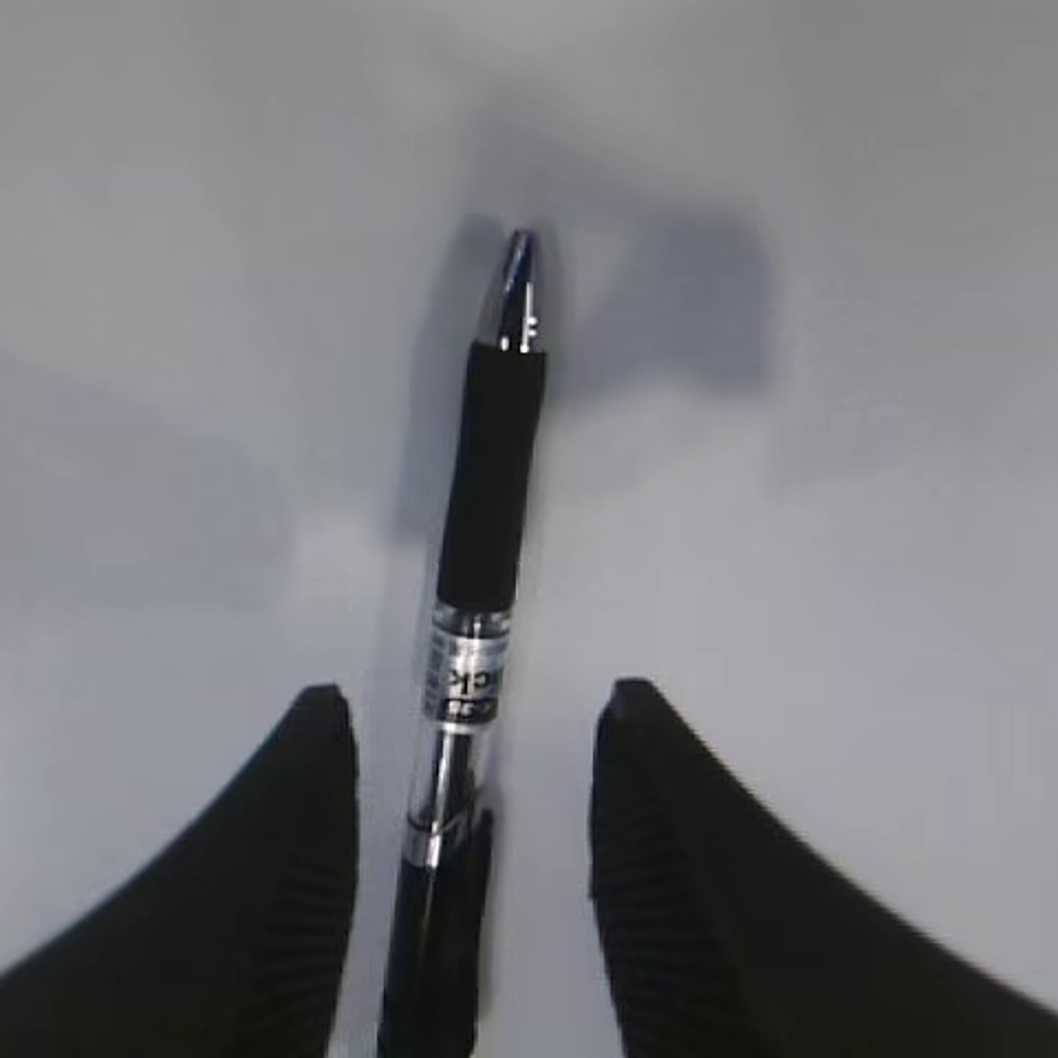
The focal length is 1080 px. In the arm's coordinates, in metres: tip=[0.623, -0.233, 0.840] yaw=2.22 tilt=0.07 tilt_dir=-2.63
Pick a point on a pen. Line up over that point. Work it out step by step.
Pen: at (433, 964)
Spot straight below the gripper: (460, 576)
Gap right in the image ~ -0.005 m
Gap up in the image ~ -0.064 m
Image right, in the arm's axes = (cos(yaw), sin(yaw)) = (cos(2.22), sin(2.22)) = (-0.605, 0.797)
Image up, in the arm's axes = (-sin(yaw), cos(yaw)) = (-0.797, -0.605)
Move = gap right * image right + gap up * image up = -0.005 * (-0.605, 0.797) + (-0.064) * (-0.797, -0.605) = (0.054, 0.035) m
Goal = tip + move = (0.623, -0.233) + (0.054, 0.035) = (0.677, -0.198) m
Distance to move = sqrt(0.054**2 + 0.035**2) = 0.064 m
Lined up before moving (within 0.02 m)? 0.064 >= 0.02, so no
